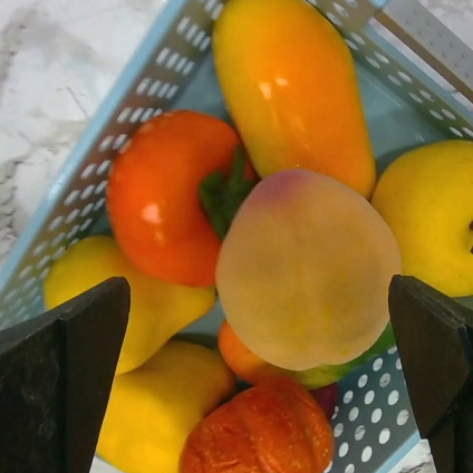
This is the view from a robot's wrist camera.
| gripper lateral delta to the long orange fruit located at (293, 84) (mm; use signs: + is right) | 15 |
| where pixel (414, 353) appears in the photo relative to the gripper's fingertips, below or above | below |
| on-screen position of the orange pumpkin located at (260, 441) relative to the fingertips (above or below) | below |
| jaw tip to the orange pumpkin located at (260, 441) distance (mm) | 82 |
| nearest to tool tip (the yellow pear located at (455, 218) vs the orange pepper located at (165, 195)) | orange pepper |
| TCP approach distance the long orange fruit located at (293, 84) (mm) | 94 |
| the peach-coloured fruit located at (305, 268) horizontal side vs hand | right |
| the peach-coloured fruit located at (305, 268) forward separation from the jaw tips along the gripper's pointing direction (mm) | 8 |
